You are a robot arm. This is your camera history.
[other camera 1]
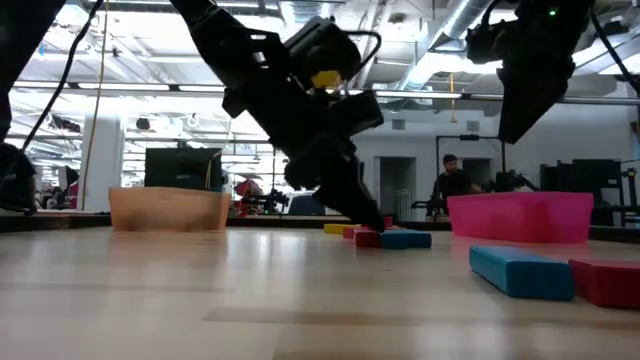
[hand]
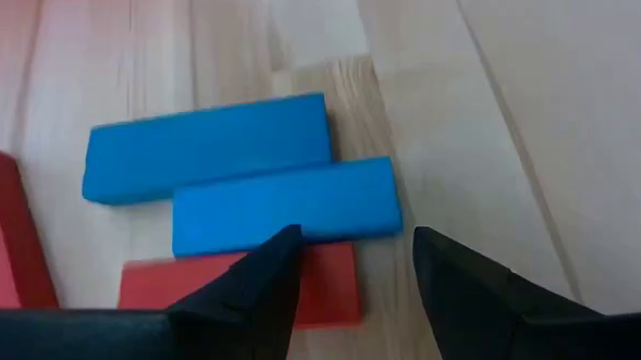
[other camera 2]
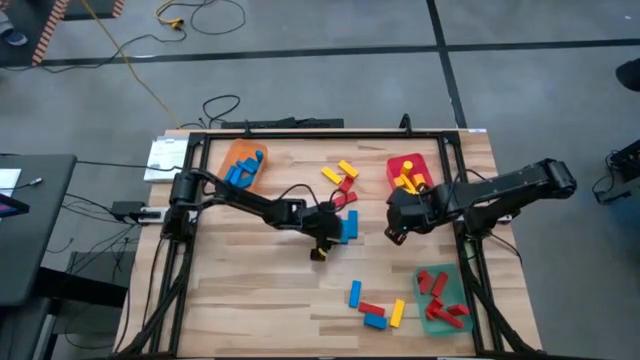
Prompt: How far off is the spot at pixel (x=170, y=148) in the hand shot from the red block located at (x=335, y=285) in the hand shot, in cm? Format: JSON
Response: {"value_cm": 7.6}

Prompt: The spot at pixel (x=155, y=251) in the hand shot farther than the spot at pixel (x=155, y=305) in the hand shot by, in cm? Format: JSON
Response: {"value_cm": 2.2}

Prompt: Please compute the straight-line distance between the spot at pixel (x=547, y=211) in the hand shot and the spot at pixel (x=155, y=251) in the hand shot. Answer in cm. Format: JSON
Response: {"value_cm": 14.1}

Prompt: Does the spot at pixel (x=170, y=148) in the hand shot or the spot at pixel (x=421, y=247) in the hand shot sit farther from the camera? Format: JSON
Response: {"value": "spot at pixel (x=170, y=148) in the hand shot"}

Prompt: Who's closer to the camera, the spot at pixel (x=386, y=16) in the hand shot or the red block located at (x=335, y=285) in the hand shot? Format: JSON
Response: {"value": "red block located at (x=335, y=285) in the hand shot"}

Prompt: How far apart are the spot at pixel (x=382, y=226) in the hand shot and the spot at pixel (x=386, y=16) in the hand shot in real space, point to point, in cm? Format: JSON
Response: {"value_cm": 10.0}

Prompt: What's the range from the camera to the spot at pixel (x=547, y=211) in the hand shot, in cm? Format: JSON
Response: {"value_cm": 12.0}

